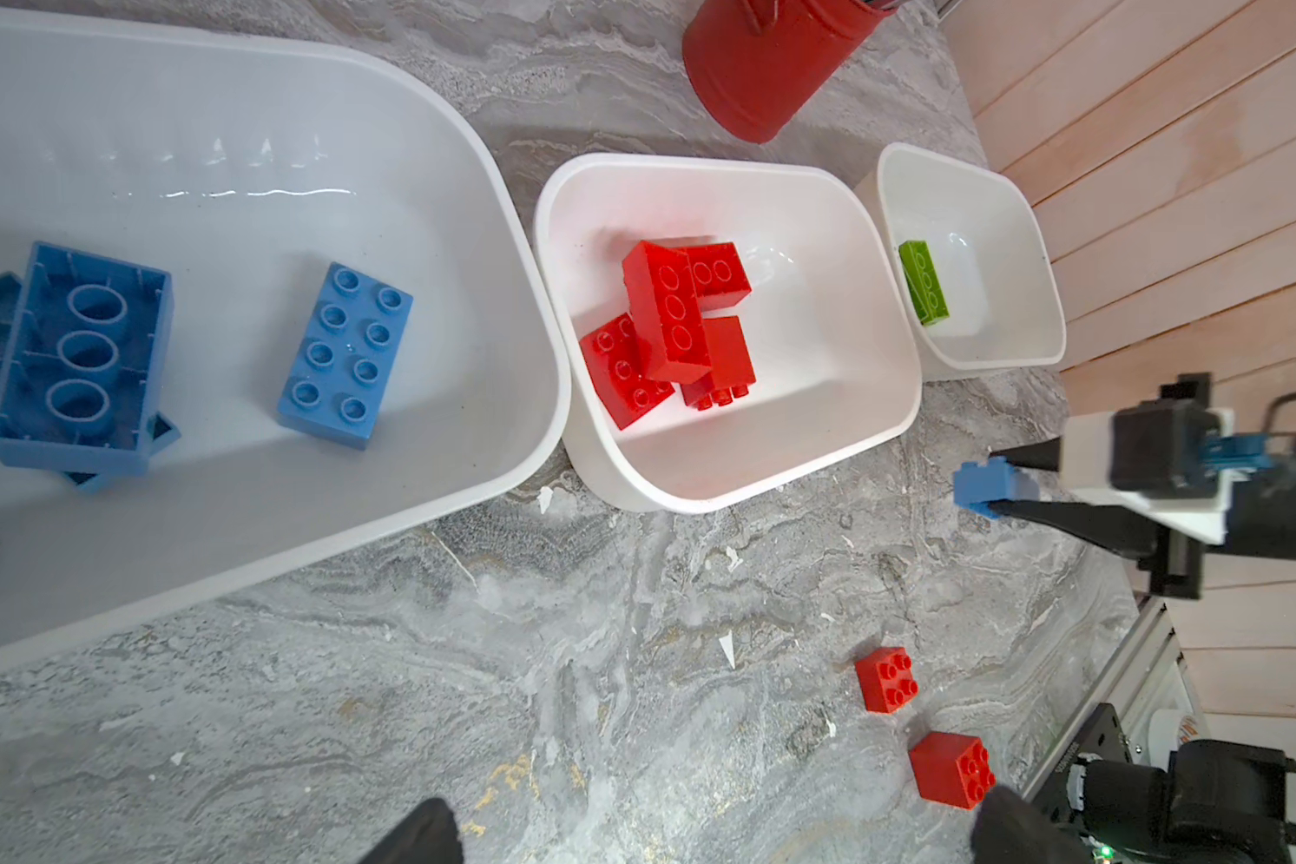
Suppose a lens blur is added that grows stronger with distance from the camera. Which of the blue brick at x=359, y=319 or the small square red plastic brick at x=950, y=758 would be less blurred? the blue brick
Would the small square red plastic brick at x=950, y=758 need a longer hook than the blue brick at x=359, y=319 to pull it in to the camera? yes
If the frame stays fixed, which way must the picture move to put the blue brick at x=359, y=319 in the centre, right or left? right
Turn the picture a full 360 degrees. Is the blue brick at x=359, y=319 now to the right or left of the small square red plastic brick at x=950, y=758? left
